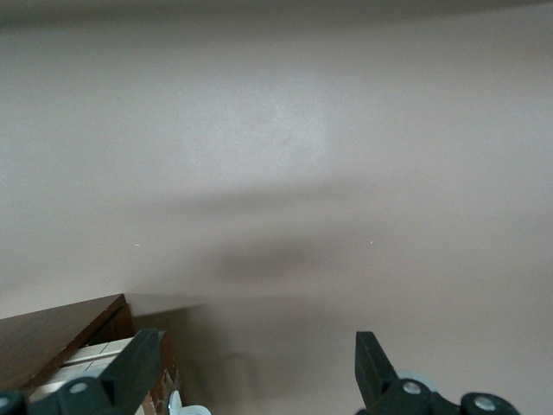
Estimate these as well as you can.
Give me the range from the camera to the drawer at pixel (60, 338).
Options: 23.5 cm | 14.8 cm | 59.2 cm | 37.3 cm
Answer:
37.3 cm
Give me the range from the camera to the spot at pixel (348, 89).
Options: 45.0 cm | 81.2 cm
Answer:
45.0 cm
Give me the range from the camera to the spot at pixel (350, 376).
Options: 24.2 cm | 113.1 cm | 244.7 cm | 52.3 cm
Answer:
52.3 cm
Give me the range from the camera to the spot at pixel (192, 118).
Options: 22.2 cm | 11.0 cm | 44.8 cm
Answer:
44.8 cm
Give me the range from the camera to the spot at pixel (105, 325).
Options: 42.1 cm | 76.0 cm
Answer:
42.1 cm
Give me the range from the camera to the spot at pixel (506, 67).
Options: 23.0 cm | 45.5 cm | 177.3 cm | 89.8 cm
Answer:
45.5 cm
